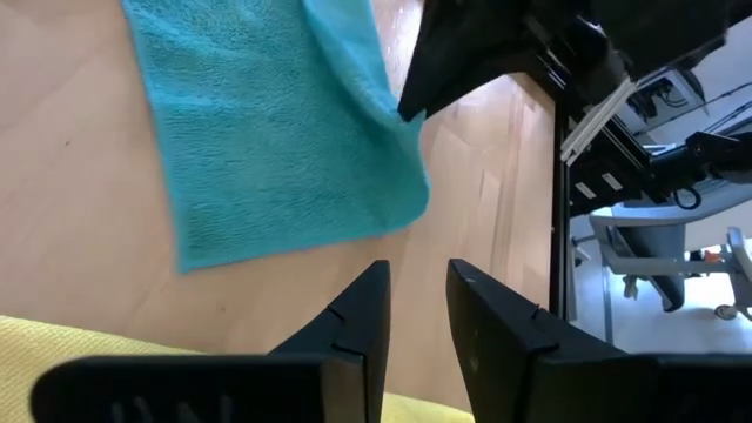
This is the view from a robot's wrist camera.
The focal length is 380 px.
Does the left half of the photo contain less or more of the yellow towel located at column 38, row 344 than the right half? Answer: More
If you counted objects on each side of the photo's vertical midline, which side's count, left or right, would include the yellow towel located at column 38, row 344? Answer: Left
